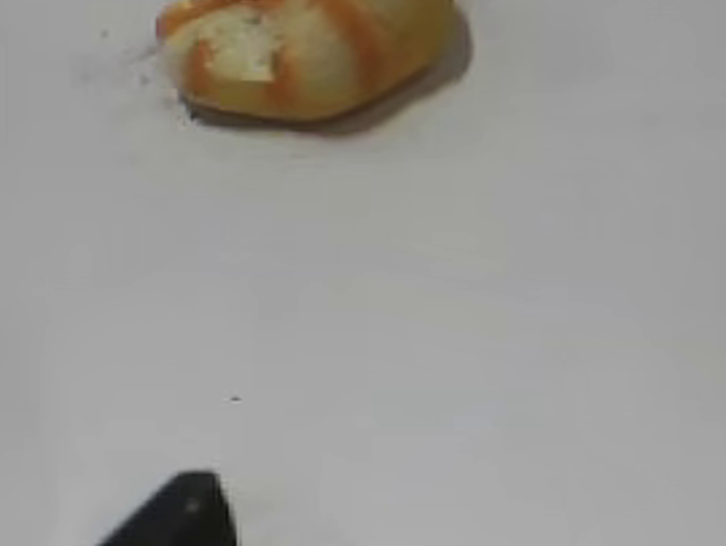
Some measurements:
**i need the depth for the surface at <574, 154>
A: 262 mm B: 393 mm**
B

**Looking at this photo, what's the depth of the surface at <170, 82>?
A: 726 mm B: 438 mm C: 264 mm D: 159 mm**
B

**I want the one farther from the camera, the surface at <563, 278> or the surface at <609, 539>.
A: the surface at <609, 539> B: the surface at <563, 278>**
B

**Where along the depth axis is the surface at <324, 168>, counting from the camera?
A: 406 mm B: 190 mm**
A

